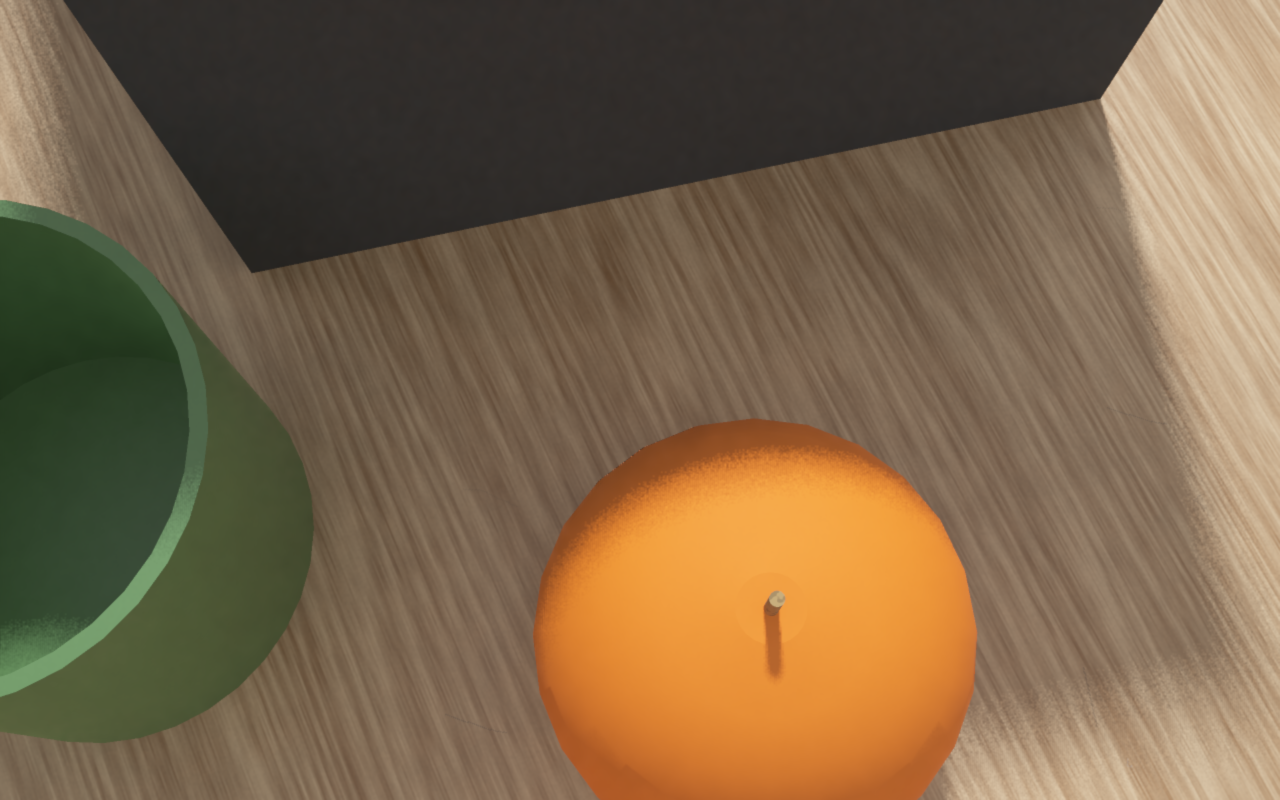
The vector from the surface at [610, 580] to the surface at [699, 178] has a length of 0.123 metres.
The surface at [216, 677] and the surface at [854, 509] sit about 0.131 metres from each other.
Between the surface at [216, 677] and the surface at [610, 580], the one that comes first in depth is the surface at [610, 580].
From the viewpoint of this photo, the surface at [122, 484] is 0.311 metres away.
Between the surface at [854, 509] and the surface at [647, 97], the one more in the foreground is the surface at [854, 509].
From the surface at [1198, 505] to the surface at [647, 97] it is 0.147 metres.
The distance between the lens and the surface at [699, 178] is 0.334 metres.
